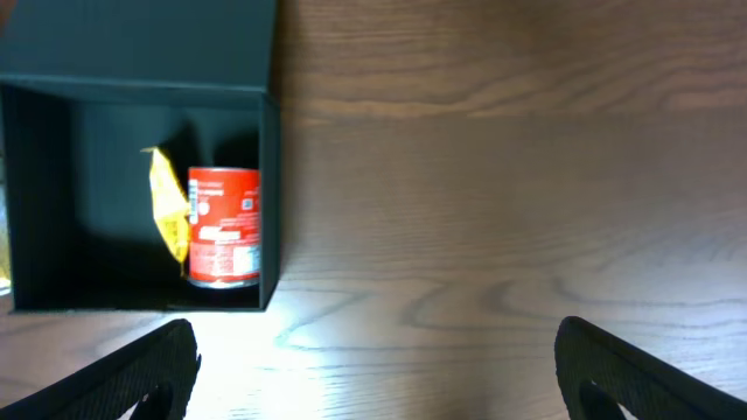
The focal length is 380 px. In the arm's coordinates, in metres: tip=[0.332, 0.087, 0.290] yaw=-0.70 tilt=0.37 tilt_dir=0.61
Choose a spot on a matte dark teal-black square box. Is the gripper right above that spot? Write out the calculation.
Matte dark teal-black square box: at (133, 75)
Going straight down, the gripper lands at: (342, 220)
Offset right in the image ≈ -0.160 m
Offset up in the image ≈ 0.120 m
Image right, in the arm's axes = (cos(yaw), sin(yaw)) = (cos(-0.70), sin(-0.70)) = (0.765, -0.644)
Image up, in the arm's axes = (-sin(yaw), cos(yaw)) = (0.644, 0.765)
Move = offset right × image right + offset up × image up = -0.160 × (0.765, -0.644) + 0.120 × (0.644, 0.765) = (-0.045, 0.195) m
Target = tip + move = (0.332, 0.087) + (-0.045, 0.195) = (0.287, 0.282) m
Distance to move = √((-0.045)² + 0.195²) = 0.200 m
Lined up (within 0.02 m)? 0.200 ≥ 0.02, so no
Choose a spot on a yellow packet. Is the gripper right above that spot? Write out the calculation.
Yellow packet: at (169, 198)
Going straight down, the gripper lands at: (342, 220)
Offset right in the image ≈ -0.153 m
Offset up in the image ≈ 0.024 m
Image right, in the arm's axes = (cos(yaw), sin(yaw)) = (cos(-0.70), sin(-0.70)) = (0.765, -0.644)
Image up, in the arm's axes = (-sin(yaw), cos(yaw)) = (0.644, 0.765)
Move = offset right × image right + offset up × image up = -0.153 × (0.765, -0.644) + 0.024 × (0.644, 0.765) = (-0.102, 0.117) m
Target = tip + move = (0.332, 0.087) + (-0.102, 0.117) = (0.230, 0.204) m
Distance to move = √((-0.102)² + 0.117²) = 0.155 m
Lined up (within 0.02 m)? 0.155 ≥ 0.02, so no
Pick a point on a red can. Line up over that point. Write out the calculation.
Red can: at (224, 187)
Going straight down, the gripper lands at: (342, 220)
Offset right in the image ≈ -0.098 m
Offset up in the image ≈ 0.035 m
Image right, in the arm's axes = (cos(yaw), sin(yaw)) = (cos(-0.70), sin(-0.70)) = (0.765, -0.644)
Image up, in the arm's axes = (-sin(yaw), cos(yaw)) = (0.644, 0.765)
Move = offset right × image right + offset up × image up = -0.098 × (0.765, -0.644) + 0.035 × (0.644, 0.765) = (-0.052, 0.090) m
Target = tip + move = (0.332, 0.087) + (-0.052, 0.090) = (0.280, 0.177) m
Distance to move = √((-0.052)² + 0.090²) = 0.104 m
Lined up before moving (within 0.02 m)? 0.104 ≥ 0.02, so no
